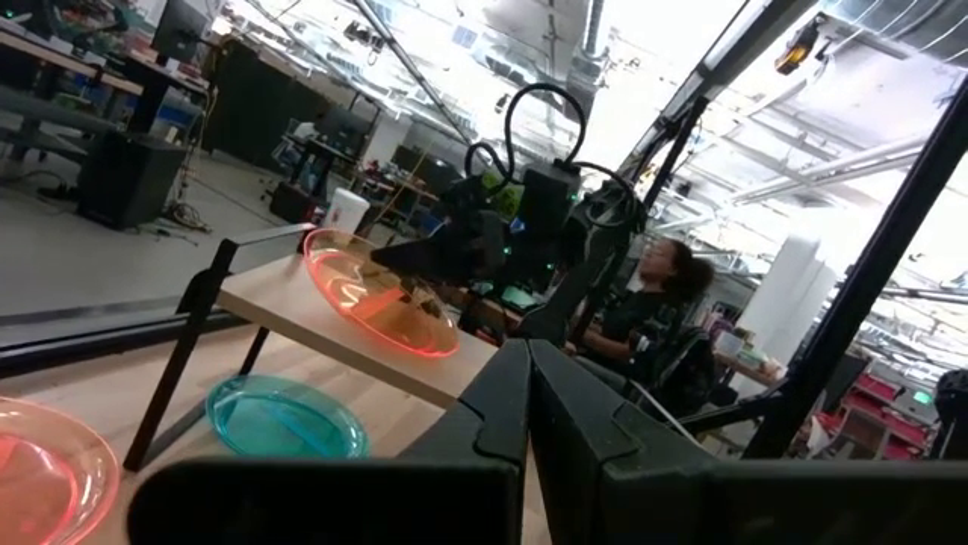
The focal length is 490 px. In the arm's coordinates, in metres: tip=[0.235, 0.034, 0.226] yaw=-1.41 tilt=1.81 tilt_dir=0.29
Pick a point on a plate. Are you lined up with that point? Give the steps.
Plate: pixel (380, 292)
Spot straight below the gripper: below the image
Offset right in the image ≈ -0.093 m
Offset up in the image ≈ 0.368 m
Image right, in the arm's axes = (cos(yaw), sin(yaw)) = (cos(-1.41), sin(-1.41)) = (0.160, -0.987)
Image up, in the arm's axes = (-sin(yaw), cos(yaw)) = (0.987, 0.160)
Move = offset right · image right + offset up · image up = -0.093 · (0.160, -0.987) + 0.368 · (0.987, 0.160) = (0.348, 0.151) m
New position = tip + move = (0.235, 0.034) + (0.348, 0.151) = (0.583, 0.185) m
Distance to move = √(0.348² + 0.151²) = 0.379 m
Lined up (within 0.02 m)? 0.379 ≥ 0.02, so no
